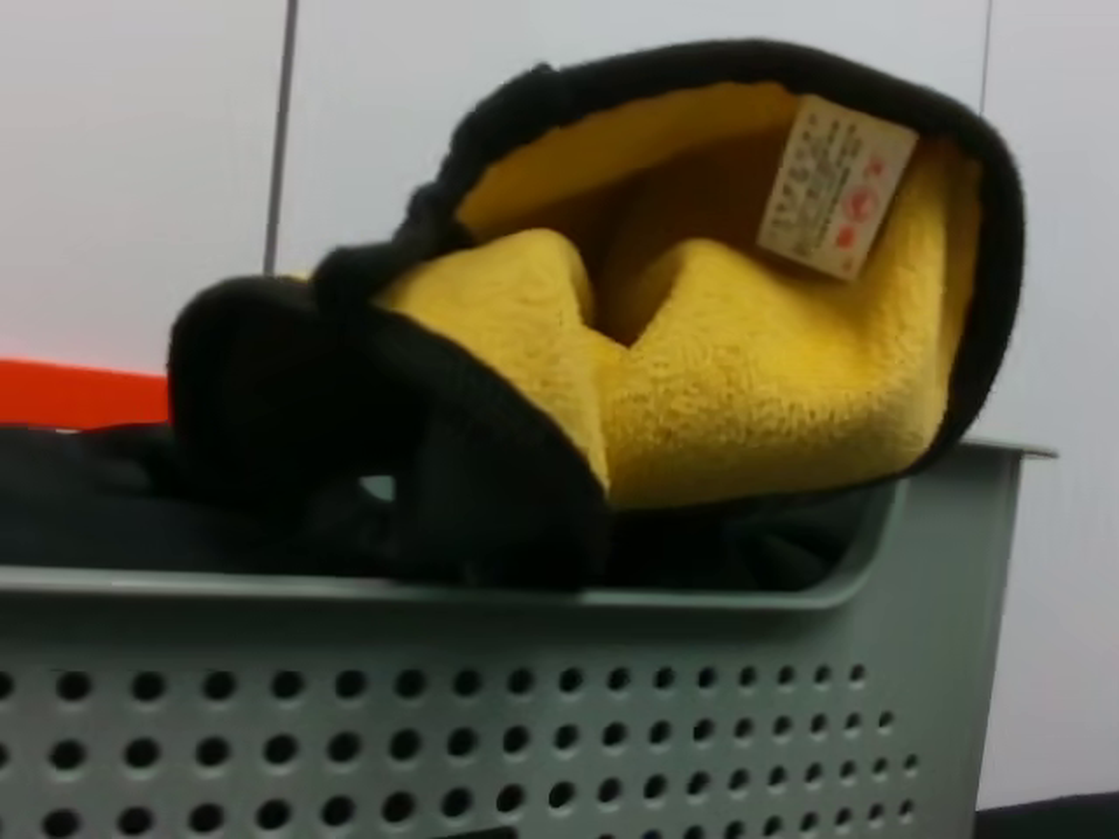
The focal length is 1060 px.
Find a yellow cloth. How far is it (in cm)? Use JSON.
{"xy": [712, 371], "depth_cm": 17.2}
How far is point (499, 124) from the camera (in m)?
0.17
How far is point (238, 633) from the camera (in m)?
0.16
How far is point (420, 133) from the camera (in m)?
0.44
